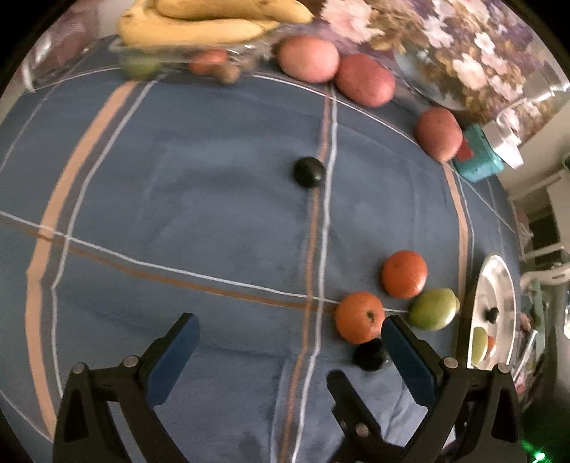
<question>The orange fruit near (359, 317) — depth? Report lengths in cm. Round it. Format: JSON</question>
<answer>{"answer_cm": 13}</answer>
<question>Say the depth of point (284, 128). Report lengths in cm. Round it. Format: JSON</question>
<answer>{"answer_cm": 17}</answer>
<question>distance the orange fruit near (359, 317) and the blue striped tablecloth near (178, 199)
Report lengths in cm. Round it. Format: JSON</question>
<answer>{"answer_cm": 15}</answer>
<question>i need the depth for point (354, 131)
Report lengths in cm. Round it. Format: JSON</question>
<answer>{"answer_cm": 20}</answer>
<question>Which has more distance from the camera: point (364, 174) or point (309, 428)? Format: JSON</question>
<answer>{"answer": "point (364, 174)"}</answer>
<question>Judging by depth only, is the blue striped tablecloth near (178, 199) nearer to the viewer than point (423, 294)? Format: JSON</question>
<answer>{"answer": true}</answer>
